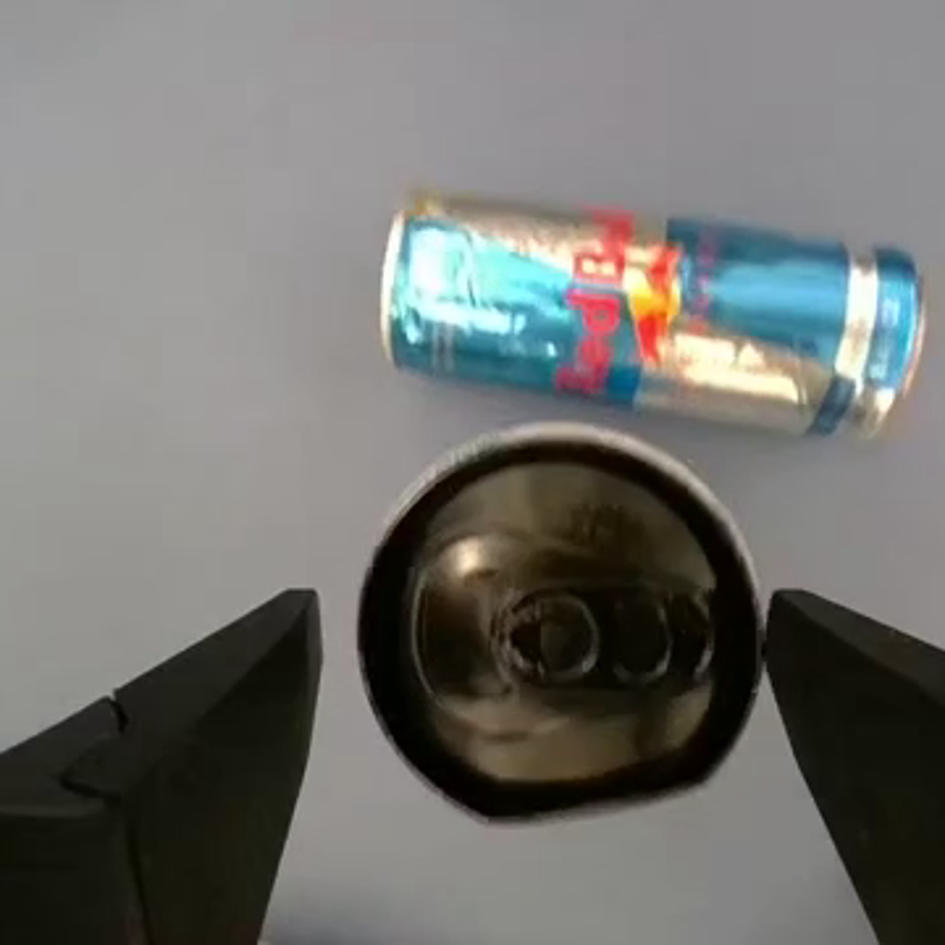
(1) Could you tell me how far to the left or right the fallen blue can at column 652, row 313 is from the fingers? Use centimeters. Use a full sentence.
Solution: Compared with the fingertips, the fallen blue can at column 652, row 313 sits off to the side by 3.7cm right.
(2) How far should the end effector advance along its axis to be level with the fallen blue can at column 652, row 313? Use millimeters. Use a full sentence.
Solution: Projected onto the approach axis, the distance from the fingertips to the fallen blue can at column 652, row 313 comes to 122mm.
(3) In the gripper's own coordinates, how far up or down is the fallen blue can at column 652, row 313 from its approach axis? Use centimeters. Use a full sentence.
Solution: The up/down offset of the fallen blue can at column 652, row 313 from the tool axis, in the tool frame, is 2.1cm up.
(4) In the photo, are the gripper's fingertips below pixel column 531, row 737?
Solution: No.
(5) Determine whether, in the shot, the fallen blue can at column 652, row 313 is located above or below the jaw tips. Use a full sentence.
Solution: The fallen blue can at column 652, row 313 appears above the jaw tips in the shot.
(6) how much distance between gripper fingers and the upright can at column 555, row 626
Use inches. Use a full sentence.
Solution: Measured at the fingertips, my distance to the upright can at column 555, row 626 is 0.3in.
